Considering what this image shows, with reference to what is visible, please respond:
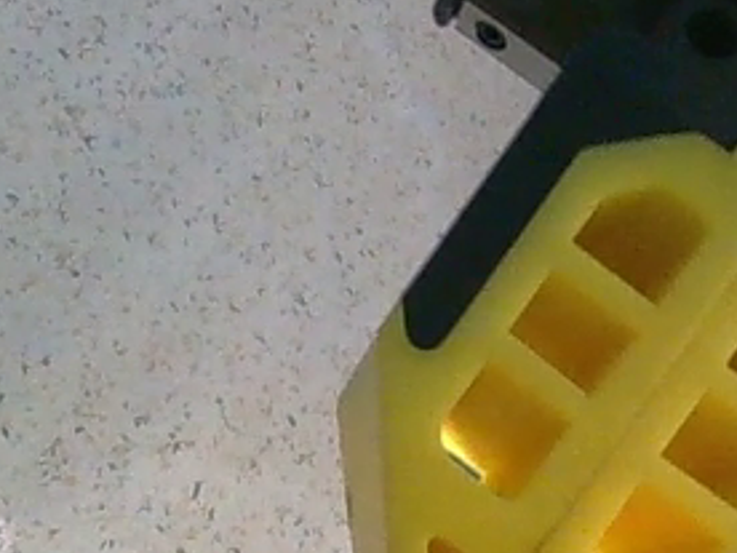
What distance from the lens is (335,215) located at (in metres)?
0.378

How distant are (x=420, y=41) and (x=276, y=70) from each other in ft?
0.359

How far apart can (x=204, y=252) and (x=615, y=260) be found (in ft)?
0.731

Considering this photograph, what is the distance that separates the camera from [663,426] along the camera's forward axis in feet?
0.329

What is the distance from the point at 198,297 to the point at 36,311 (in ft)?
0.194

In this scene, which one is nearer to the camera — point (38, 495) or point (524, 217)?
point (524, 217)

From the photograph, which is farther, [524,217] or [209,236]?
[209,236]

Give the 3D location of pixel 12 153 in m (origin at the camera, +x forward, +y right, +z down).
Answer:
(0.265, -0.090, -0.031)

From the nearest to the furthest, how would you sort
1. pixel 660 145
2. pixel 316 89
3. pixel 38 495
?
pixel 660 145 < pixel 38 495 < pixel 316 89

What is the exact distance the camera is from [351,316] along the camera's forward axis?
1.241 ft

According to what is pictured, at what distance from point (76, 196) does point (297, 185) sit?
0.098 meters

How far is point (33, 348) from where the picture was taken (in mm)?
262

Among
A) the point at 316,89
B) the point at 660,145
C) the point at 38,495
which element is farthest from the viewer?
the point at 316,89

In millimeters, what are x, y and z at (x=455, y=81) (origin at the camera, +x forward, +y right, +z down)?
(472, 40, -89)

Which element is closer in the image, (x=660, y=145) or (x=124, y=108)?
(x=660, y=145)

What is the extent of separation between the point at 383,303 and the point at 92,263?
0.462 feet

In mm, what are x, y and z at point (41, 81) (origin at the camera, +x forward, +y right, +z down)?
(276, -87, -52)

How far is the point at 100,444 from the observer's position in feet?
0.903

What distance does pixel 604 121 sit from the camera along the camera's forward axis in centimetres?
10.1

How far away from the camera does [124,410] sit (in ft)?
0.932

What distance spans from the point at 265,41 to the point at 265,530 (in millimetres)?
164

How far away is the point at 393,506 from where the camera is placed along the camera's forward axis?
3.99 inches

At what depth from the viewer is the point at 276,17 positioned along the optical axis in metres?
0.366
